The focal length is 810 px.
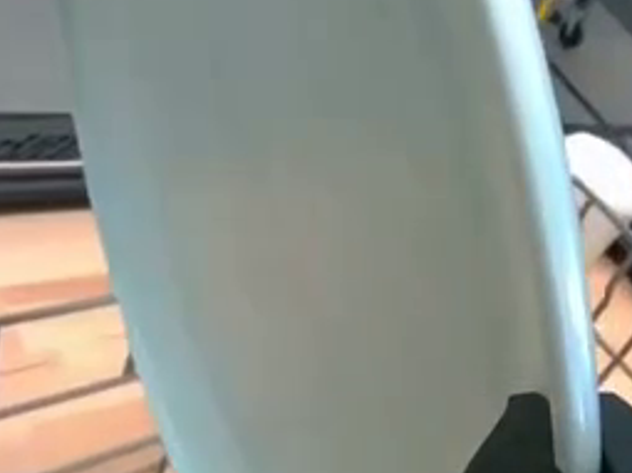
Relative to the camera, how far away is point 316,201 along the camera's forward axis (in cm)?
15.1

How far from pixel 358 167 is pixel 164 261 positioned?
0.081 meters

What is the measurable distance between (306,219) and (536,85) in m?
0.079

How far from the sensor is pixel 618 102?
2992mm

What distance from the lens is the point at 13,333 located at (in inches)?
18.23

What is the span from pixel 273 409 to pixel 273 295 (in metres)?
0.027

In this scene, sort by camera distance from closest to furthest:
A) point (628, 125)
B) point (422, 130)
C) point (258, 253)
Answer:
point (422, 130) < point (258, 253) < point (628, 125)

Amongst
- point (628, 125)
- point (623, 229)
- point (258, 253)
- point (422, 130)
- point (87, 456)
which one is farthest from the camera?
point (628, 125)

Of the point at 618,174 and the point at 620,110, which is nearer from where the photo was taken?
the point at 618,174

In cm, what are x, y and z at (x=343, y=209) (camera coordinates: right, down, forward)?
(0.5, -0.5, 14.4)

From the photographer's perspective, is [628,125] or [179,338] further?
[628,125]

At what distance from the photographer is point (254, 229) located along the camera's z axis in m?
0.172

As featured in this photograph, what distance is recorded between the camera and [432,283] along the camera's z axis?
0.127 m

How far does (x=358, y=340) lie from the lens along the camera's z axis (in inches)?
5.86

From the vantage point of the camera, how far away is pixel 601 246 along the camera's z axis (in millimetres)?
694

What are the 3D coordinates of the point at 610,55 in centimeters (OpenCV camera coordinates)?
(122.8, -76.7, 325.0)

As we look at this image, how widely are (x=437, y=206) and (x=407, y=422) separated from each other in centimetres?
4.2

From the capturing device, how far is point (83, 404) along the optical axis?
448mm

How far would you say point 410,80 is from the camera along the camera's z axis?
0.120 metres

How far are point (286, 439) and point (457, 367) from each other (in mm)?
64

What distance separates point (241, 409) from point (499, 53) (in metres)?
0.131

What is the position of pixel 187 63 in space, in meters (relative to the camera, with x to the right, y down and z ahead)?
(-0.025, -0.035, 0.176)
